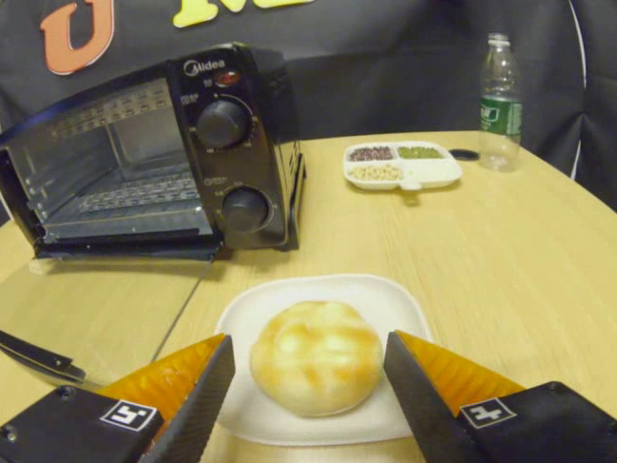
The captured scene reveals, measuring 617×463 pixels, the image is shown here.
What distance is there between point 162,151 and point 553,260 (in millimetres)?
545

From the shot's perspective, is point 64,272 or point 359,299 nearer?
point 359,299

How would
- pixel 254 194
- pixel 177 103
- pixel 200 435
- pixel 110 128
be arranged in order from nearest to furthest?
pixel 200 435 → pixel 177 103 → pixel 254 194 → pixel 110 128

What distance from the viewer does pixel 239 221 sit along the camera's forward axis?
241 millimetres

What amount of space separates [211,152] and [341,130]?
507 millimetres

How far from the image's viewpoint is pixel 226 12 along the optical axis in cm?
51.8

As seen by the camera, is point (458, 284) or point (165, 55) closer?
point (458, 284)

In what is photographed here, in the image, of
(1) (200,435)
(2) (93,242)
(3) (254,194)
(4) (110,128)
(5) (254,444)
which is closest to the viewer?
(1) (200,435)

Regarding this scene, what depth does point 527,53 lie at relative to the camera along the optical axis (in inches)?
19.11

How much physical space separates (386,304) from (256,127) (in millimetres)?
172

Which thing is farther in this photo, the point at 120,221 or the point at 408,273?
the point at 120,221

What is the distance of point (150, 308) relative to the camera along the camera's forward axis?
0.242m

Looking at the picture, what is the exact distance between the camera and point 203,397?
0.311ft

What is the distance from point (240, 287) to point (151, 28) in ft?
2.484

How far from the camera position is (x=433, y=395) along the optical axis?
0.280 ft

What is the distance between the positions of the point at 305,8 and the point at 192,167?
23.09 inches

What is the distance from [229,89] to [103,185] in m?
0.327

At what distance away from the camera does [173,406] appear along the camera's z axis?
80 mm

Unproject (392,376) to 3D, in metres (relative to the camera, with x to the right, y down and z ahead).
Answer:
(0.040, 0.080, 0.130)

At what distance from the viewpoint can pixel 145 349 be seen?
0.201m

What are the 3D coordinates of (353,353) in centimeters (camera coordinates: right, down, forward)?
(2.1, 6.6, 13.5)

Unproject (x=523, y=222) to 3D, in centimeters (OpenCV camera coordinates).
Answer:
(22.8, -0.8, 26.7)

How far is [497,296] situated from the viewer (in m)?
0.200
